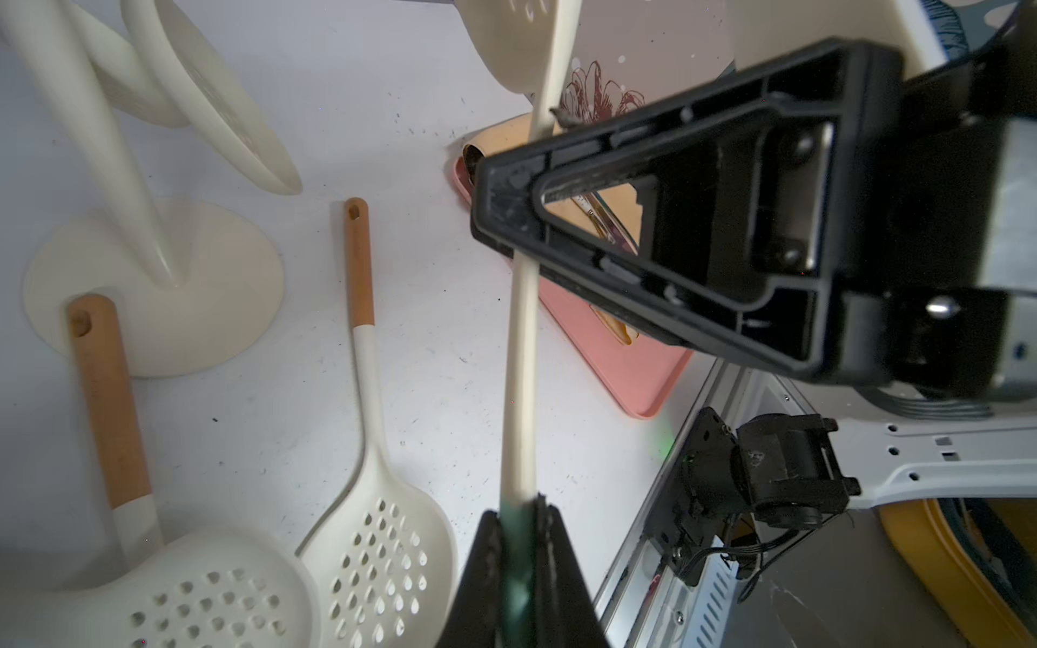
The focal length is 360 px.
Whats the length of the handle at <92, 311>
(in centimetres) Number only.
15.4
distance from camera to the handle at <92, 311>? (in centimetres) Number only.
22.6
